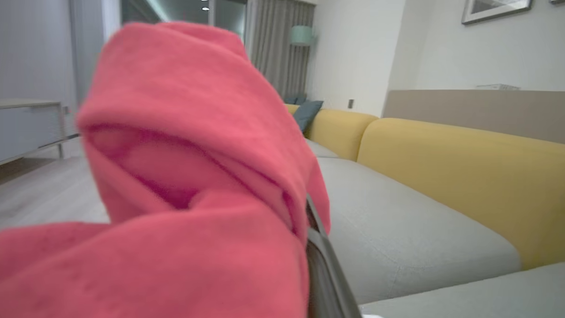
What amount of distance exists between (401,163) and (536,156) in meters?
0.604

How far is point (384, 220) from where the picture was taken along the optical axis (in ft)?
2.421

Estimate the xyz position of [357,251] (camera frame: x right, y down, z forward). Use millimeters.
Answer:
(222, 274, 681)

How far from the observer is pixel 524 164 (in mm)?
791

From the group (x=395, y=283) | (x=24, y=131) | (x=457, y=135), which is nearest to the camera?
(x=395, y=283)

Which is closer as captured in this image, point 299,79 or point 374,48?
point 374,48

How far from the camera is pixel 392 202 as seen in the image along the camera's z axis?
0.871 m

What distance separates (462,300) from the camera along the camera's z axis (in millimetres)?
445

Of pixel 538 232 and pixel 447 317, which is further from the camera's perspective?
pixel 538 232

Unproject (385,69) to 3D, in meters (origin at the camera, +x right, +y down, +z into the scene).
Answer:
(0.945, -0.819, 2.127)

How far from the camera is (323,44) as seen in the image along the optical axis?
10.879 ft

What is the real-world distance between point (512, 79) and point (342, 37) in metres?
1.884

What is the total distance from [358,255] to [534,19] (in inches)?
73.03

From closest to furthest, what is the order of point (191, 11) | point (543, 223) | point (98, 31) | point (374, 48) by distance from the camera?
point (543, 223), point (374, 48), point (98, 31), point (191, 11)

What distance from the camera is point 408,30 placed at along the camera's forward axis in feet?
6.571

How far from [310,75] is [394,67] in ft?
5.926

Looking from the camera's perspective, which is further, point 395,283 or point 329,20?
point 329,20

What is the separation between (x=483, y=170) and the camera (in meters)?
0.916

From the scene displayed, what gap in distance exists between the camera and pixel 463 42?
1.743 m

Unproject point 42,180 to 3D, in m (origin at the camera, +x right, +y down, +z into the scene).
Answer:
(-1.644, 0.146, 1.584)

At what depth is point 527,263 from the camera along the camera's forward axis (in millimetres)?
720

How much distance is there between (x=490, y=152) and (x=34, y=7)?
3.568m

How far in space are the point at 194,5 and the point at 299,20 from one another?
1.663 meters
